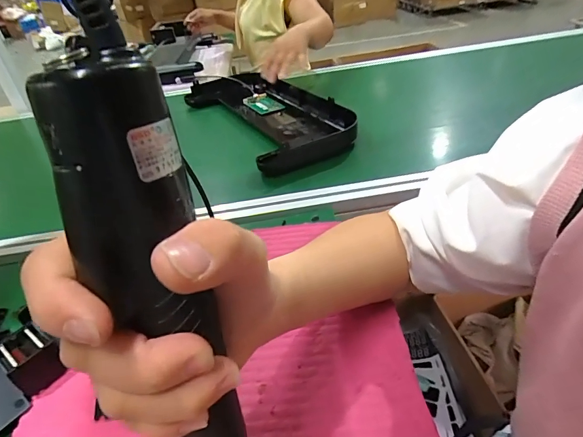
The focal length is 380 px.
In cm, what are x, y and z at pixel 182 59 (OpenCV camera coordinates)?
(-31.0, -45.1, 107.9)

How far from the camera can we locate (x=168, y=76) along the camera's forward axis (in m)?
1.056

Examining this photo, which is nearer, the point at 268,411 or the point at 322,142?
the point at 268,411

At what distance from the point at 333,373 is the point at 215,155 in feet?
1.904

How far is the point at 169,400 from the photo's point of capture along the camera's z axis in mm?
133

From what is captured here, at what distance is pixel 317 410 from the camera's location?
29.2cm

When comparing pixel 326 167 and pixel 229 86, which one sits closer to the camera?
pixel 326 167

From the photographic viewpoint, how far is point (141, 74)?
115mm

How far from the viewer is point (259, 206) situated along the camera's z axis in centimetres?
53.8

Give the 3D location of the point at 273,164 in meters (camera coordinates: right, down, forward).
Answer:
(-0.029, -0.084, 0.594)

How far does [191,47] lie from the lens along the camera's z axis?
139.1cm

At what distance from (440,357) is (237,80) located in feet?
2.867

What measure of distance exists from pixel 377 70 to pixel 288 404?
3.208 ft

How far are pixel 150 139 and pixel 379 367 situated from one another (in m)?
0.275

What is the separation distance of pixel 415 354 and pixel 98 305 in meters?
1.029

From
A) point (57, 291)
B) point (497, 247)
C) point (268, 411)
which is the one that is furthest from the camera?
point (268, 411)

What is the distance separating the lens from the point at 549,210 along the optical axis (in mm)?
230

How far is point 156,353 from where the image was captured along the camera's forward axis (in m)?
0.127

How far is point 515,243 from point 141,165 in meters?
0.235

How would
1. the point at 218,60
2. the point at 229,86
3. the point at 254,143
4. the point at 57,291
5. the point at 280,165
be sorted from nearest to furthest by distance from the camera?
the point at 57,291
the point at 280,165
the point at 254,143
the point at 229,86
the point at 218,60

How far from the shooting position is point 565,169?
0.223 meters

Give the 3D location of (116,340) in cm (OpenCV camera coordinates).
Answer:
(-5.8, 4.0, 12.7)

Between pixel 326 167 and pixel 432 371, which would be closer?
pixel 326 167
